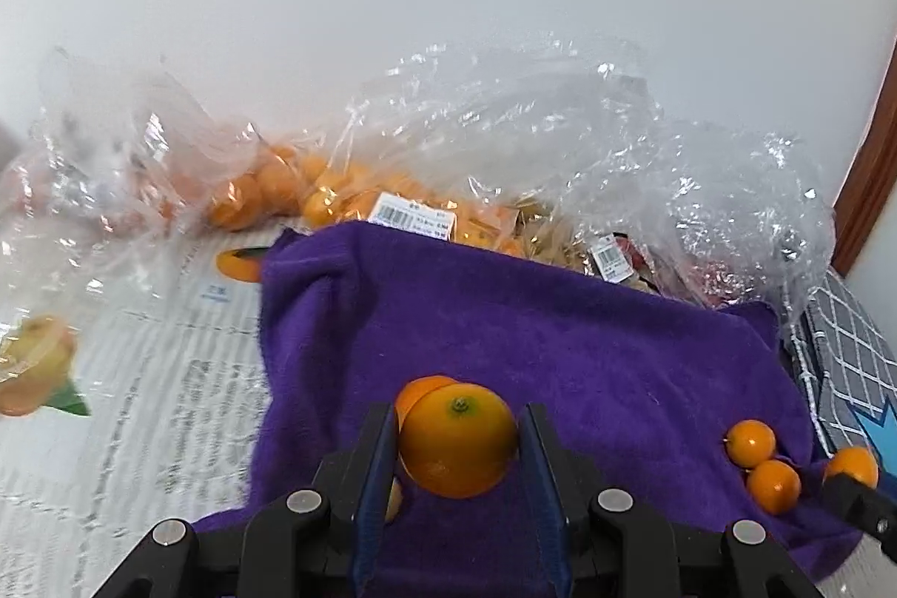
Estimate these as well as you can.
Would you say the orange at [458, 438] is closer to the viewer than the purple towel at [643, 381], or farther from the viewer? Format: JSON

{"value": "closer"}

Should the purple towel at [643, 381] be slid right or left to be centred horizontally, assuming the camera doesn't move? Format: JSON

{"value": "left"}

In this photo, with respect to the purple towel at [643, 381], does the orange at [458, 438] appear left or right? Format: JSON

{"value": "left"}

